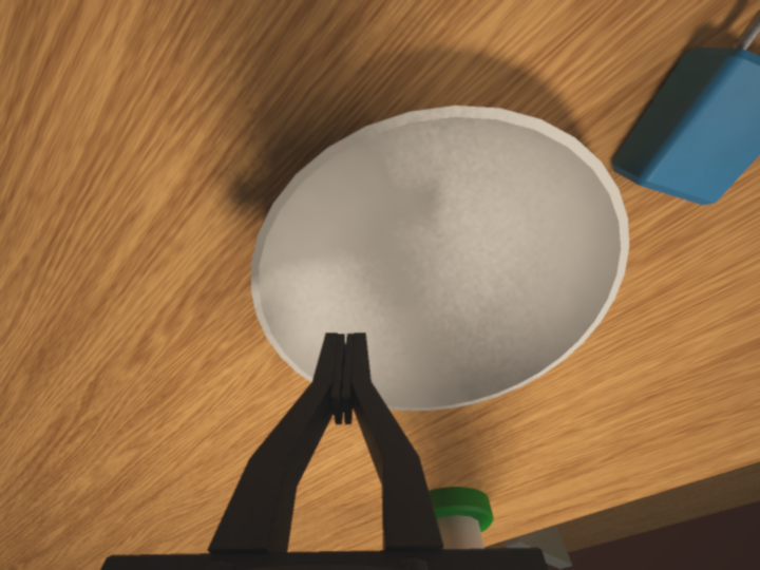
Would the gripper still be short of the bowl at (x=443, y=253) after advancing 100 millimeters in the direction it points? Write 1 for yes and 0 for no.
0

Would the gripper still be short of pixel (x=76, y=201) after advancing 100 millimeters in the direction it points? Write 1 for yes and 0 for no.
0

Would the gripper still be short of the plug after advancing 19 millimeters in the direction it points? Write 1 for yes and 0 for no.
1

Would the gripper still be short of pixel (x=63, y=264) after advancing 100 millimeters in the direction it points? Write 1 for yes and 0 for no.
0

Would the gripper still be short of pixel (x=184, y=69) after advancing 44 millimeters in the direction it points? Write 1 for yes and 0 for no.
1

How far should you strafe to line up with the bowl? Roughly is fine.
46 millimeters to the right

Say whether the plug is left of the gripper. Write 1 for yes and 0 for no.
0

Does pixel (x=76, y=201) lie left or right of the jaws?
Left

